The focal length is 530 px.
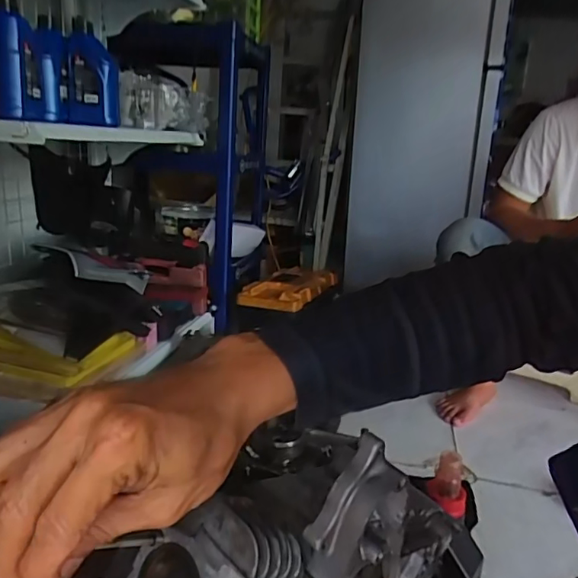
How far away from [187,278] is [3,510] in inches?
52.13

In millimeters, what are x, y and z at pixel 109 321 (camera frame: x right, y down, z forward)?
(-376, 68, 1101)

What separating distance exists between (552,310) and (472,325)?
5.1 centimetres

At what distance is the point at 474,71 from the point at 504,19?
1.673 ft

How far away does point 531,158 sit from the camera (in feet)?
4.305

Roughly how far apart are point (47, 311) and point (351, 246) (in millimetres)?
1495

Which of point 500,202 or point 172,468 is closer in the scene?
point 172,468

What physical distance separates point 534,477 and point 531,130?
82.1cm

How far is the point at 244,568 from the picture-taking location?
30.1 centimetres

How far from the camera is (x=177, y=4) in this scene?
5.153 ft

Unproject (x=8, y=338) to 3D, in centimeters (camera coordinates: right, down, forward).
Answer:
(-56.5, 9.9, 106.0)

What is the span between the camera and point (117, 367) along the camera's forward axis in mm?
1178

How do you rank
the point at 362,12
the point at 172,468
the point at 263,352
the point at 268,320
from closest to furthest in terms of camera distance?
the point at 172,468 → the point at 263,352 → the point at 268,320 → the point at 362,12

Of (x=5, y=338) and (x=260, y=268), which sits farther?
(x=260, y=268)

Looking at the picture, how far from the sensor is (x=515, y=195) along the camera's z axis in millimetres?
1354

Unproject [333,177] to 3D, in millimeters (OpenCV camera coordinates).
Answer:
(178, -445, 2096)

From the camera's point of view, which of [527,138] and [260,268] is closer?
[527,138]

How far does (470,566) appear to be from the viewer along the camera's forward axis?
690 millimetres

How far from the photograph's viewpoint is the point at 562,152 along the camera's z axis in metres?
1.285

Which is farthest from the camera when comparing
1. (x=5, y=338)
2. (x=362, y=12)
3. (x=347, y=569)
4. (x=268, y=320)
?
(x=362, y=12)

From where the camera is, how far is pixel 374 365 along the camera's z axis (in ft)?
1.058

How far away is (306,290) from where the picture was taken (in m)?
1.619

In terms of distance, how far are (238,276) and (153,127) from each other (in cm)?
62.6
